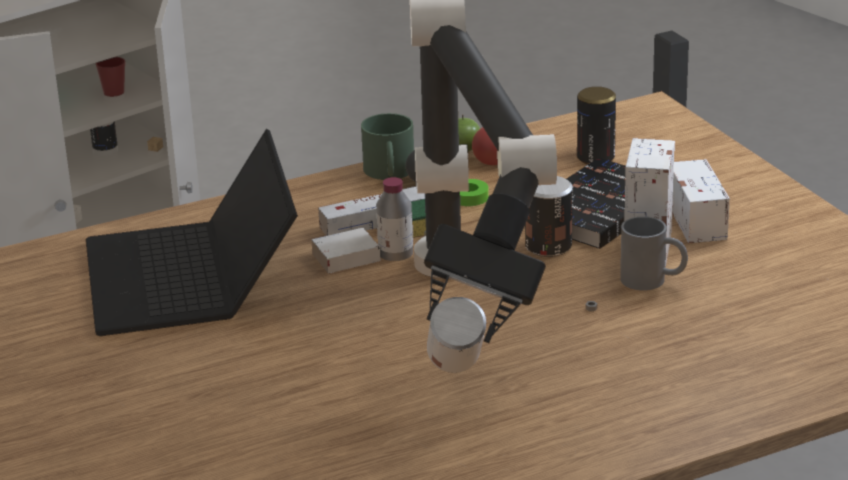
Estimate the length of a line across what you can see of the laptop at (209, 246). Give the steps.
Real span ≈ 34.6 cm
Edges: (94, 317), (291, 197)
Apparent span = √((291 − 94)² + (317 − 197)²) = 231 px
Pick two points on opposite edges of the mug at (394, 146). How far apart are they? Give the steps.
Real span ≈ 8.6 cm
Edges: (362, 146), (413, 146)
Apparent span = 413 − 362 = 51 px
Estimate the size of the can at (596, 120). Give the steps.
Real span ≈ 12.2 cm
Edges: (596, 86), (596, 158)
Apparent span = 158 − 86 = 72 px
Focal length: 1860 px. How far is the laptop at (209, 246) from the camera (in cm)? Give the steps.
Depth = focal length × real span / apparent span = 1860 × 34.6 / 231 = 278.6 cm
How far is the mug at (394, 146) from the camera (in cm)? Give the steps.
Depth = focal length × real span / apparent span = 1860 × 8.6 / 51 = 313.6 cm
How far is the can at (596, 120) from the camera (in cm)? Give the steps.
Depth = focal length × real span / apparent span = 1860 × 12.2 / 72 = 315.2 cm
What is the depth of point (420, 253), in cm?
286.1
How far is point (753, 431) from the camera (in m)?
2.474
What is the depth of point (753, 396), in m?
2.547
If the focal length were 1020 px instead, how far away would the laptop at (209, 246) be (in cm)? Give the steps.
Depth = focal length × real span / apparent span = 1020 × 34.6 / 231 = 152.8 cm
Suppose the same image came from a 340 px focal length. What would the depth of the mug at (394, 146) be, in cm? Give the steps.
Depth = focal length × real span / apparent span = 340 × 8.6 / 51 = 57.3 cm
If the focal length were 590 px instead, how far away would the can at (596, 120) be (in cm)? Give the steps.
Depth = focal length × real span / apparent span = 590 × 12.2 / 72 = 100.0 cm
